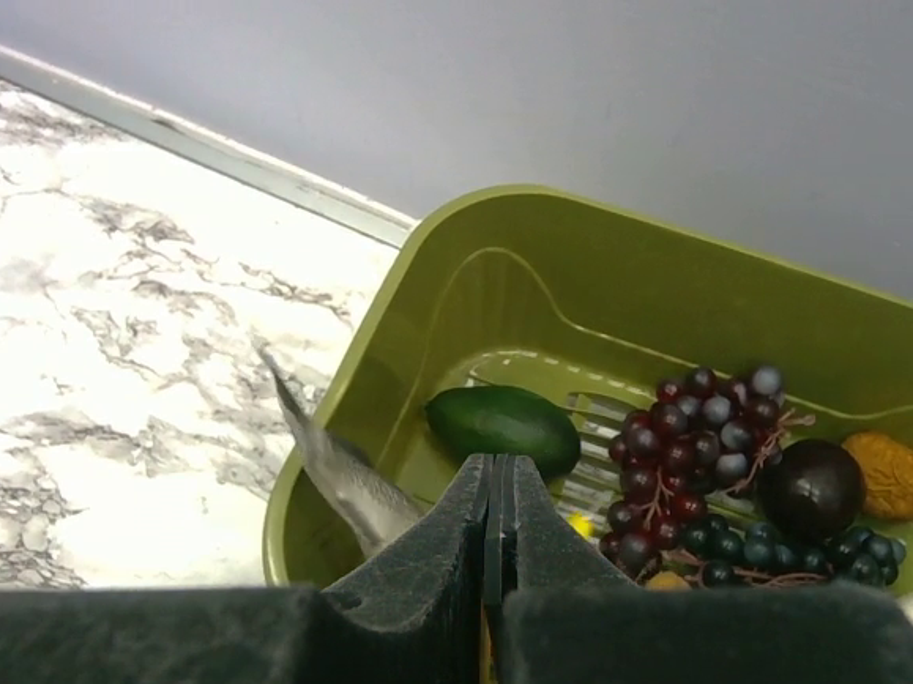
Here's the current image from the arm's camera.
I'm curious how wide the dark round fruit seen at column 811, row 487 is. Tell me briefly. The dark round fruit seen at column 811, row 487: about 6.2 cm.
depth from camera for the dark round fruit seen at column 811, row 487
Tell me briefly. The depth is 41.0 cm.
